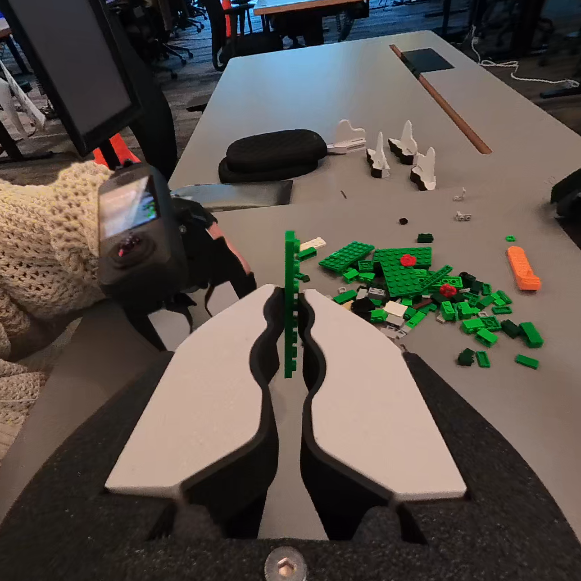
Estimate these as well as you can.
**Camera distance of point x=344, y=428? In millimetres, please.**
72 mm from the camera.

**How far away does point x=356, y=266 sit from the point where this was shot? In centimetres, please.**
It's 42 cm away.

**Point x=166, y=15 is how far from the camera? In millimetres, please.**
Point x=166, y=15 sits about 4361 mm away.

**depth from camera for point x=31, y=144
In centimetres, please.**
Approximately 323 cm.

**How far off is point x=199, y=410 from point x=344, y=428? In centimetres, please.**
Looks like 3 cm.

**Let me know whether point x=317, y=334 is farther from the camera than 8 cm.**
yep

